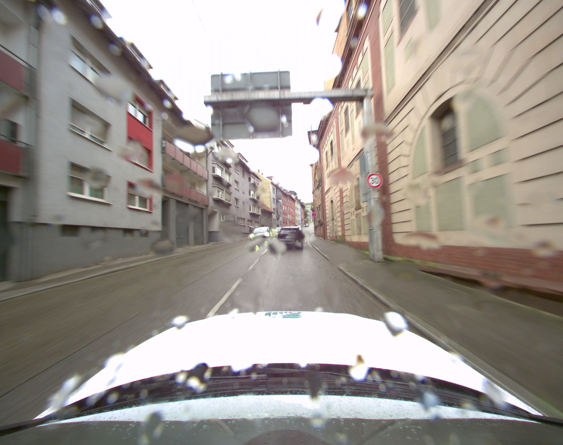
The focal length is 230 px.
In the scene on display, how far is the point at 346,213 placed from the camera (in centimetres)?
1489

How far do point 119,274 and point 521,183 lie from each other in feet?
38.7

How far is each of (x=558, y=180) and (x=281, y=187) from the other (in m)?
68.5

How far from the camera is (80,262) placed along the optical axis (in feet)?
31.7

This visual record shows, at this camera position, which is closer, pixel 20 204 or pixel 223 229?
pixel 20 204

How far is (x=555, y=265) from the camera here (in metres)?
3.36

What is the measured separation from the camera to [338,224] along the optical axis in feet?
56.5

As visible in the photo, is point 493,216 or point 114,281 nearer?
point 493,216

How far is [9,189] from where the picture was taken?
24.2 feet

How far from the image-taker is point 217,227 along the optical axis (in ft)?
90.7

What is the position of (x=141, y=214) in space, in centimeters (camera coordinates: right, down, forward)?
(-872, -50, 1401)

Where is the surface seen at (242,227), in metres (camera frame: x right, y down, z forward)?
(-6.45, 0.84, 37.25)

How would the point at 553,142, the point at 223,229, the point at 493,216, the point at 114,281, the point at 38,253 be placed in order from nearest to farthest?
1. the point at 553,142
2. the point at 493,216
3. the point at 114,281
4. the point at 38,253
5. the point at 223,229

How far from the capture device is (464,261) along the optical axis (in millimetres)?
5091

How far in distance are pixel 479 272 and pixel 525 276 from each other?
83cm

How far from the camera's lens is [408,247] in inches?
291

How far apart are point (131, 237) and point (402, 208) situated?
46.3 feet

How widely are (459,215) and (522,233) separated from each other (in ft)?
4.68

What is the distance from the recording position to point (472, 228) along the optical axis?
4872 mm

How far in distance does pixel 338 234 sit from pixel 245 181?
26355 mm

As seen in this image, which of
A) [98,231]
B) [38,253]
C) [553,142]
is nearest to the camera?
[553,142]

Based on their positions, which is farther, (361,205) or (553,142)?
(361,205)

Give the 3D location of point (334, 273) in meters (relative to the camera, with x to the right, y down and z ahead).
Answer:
(1.73, 1.63, 7.34)
